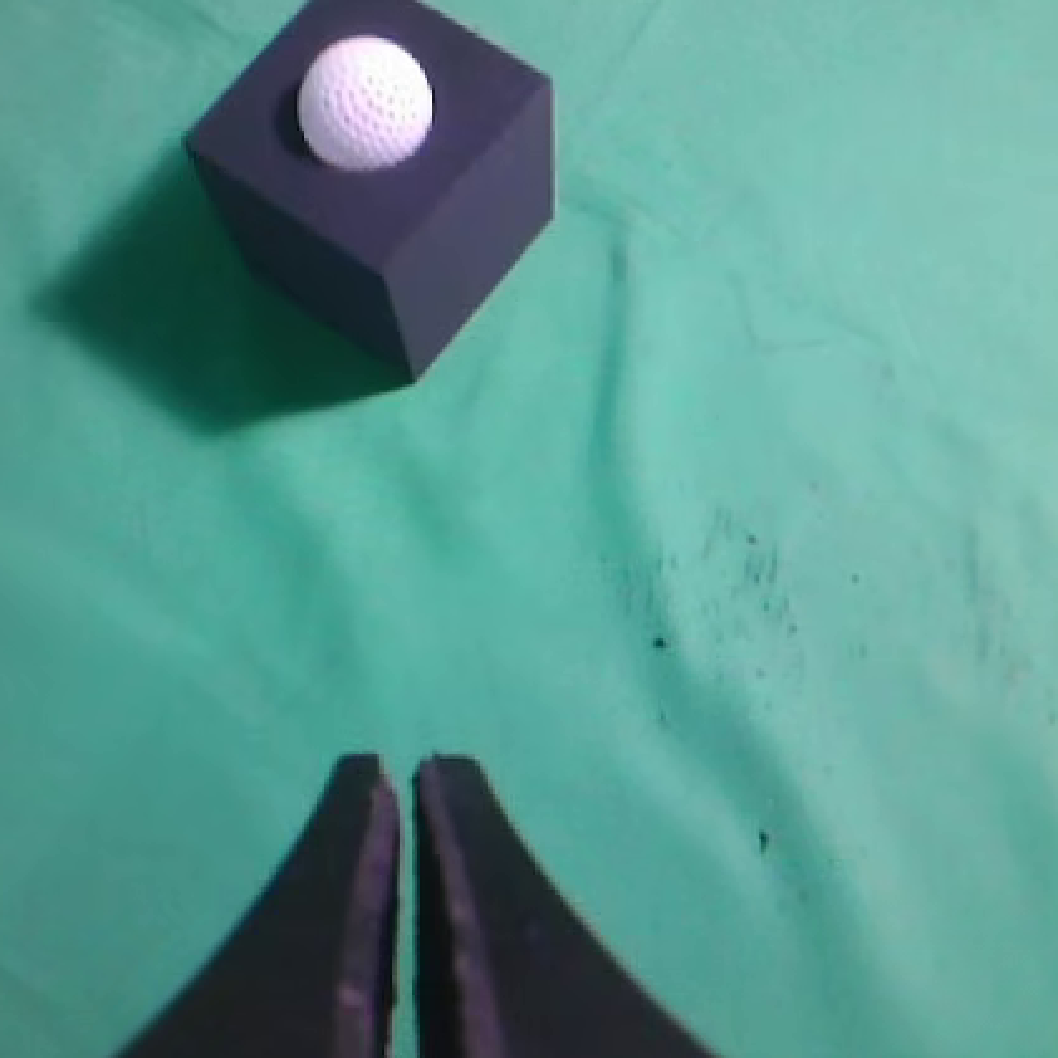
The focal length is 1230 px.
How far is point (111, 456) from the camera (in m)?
0.433
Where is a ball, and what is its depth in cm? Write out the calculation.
Pixel: (365, 104)
Edges: (297, 104), (433, 104)
Size in the image = 433 - 297 = 136 px
Actual size ~ 4.0 cm
Depth = focal length * actual size / size in the image = 1230 * 4.0 / 136 = 36.2 cm
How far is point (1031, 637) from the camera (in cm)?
37.4
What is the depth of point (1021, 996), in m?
0.341
